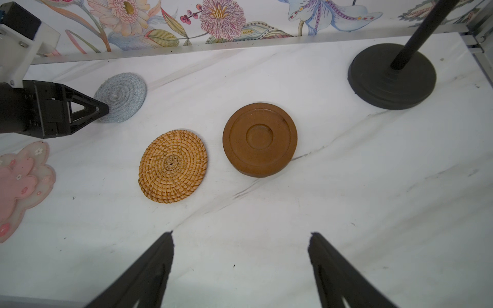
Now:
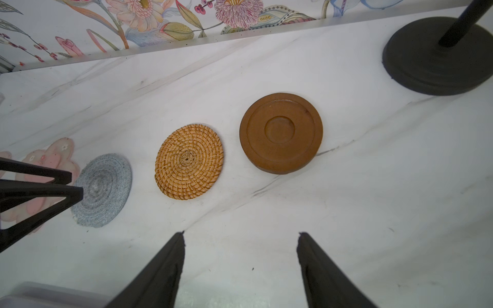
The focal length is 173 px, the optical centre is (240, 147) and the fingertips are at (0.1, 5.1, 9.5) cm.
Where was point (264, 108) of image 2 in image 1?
[246, 116]
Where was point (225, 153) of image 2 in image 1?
[208, 157]
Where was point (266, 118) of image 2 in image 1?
[247, 126]
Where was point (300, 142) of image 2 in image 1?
[277, 148]
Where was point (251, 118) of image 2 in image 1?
[233, 125]
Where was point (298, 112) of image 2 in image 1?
[276, 121]
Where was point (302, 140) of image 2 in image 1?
[279, 146]
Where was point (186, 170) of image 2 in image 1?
[170, 174]
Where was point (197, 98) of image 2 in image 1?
[182, 104]
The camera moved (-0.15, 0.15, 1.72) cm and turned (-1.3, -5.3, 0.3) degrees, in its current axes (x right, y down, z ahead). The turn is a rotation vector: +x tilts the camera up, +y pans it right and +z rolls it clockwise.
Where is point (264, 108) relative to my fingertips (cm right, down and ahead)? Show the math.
Match in image 1: (246, 116)
Lens distortion: small
Corrected for the turn = (246, 116) rotated by (1.3, 5.3, -0.3) degrees = (262, 112)
Shift in y = 112 - 108 = 4 px, too small to triangulate
Depth by eye ≈ 25.1 cm
Right of the camera ≈ 3.5 cm
Down from the camera ≈ -5.2 cm
Offset = (right, down, depth) - fingertips = (3.5, -5.2, 25.1) - (0.1, 5.1, 9.5) = (3.4, -10.3, 15.6) cm
If I closed now, would that point be between the fingertips? no
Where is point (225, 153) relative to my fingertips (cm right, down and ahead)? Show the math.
Match in image 1: (208, 157)
Lens distortion: small
Corrected for the turn = (208, 157) rotated by (1.3, 5.3, -0.3) degrees = (224, 153)
Shift in x = 224 - 225 = -1 px, too small to triangulate
Depth by eye ≈ 24.8 cm
Right of the camera ≈ -2.3 cm
Down from the camera ≈ 0.7 cm
Offset = (right, down, depth) - fingertips = (-2.3, 0.7, 24.8) - (0.1, 5.1, 9.5) = (-2.4, -4.4, 15.3) cm
If I closed now, would that point be between the fingertips? no
